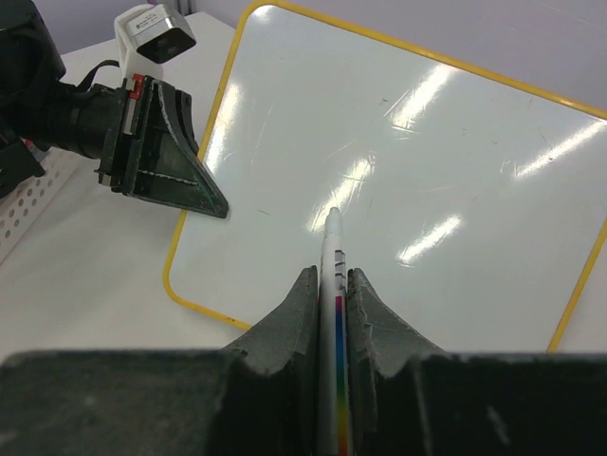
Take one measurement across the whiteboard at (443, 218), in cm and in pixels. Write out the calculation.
Actual size ≈ 33.9 cm
Opposite edges: (204, 143), (589, 265)
Apparent size = √((589 - 204)² + (265 - 143)²) = 404 px
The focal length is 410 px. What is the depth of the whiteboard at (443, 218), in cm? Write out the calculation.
Depth = focal length × actual size / apparent size = 410 × 33.9 / 404 = 34.4 cm
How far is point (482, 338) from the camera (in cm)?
33.1
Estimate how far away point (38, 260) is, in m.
0.415
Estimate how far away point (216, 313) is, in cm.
37.1
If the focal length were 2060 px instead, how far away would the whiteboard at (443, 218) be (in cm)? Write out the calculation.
Depth = focal length × actual size / apparent size = 2060 × 33.9 / 404 = 172.9 cm
